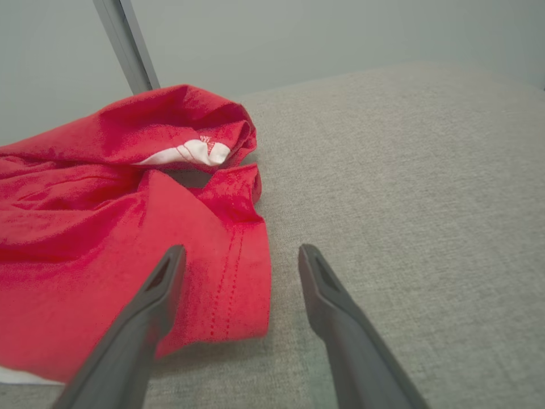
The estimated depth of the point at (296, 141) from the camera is 23.6 cm.
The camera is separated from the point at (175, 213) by 13.8 cm.
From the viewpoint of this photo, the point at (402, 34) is 62.5 cm away.
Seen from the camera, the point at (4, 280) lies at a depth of 12.7 cm.
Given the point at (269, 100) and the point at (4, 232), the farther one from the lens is the point at (269, 100).
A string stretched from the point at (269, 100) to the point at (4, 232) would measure 26.8 cm.
